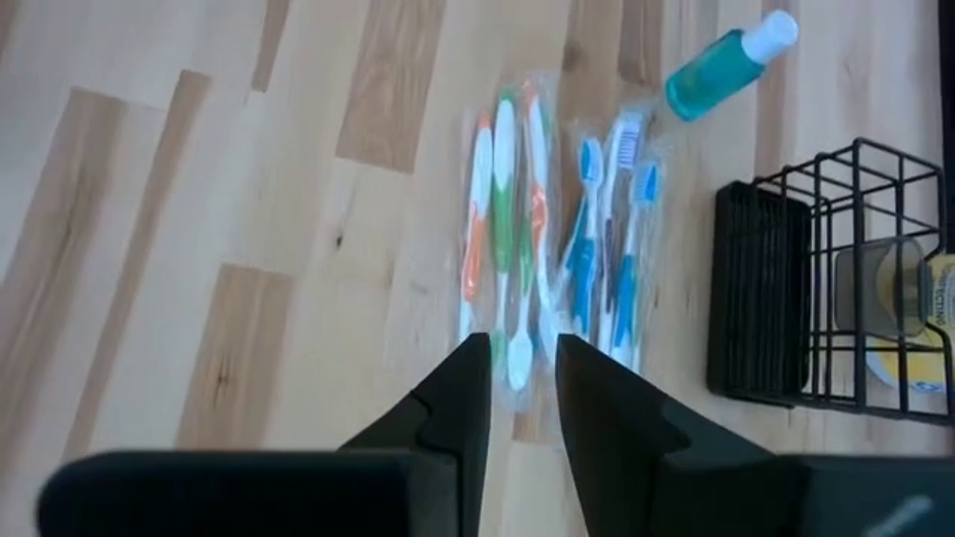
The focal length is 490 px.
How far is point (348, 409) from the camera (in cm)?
26.3
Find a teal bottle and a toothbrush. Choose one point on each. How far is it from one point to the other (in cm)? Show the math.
Teal bottle: at (727, 66), depth: about 31.5 cm
Toothbrush: at (505, 140), depth: about 31.1 cm
Offset in the image plane: about 15.5 cm
Depth offset = 31.5 - 31.1 = 0.4 cm
Total distance = sqrt(offset in the image plane^2 + depth offset^2) = sqrt(15.5^2 + 0.4^2) = 15.5 cm
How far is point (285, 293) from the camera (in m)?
0.262
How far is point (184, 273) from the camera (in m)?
0.248
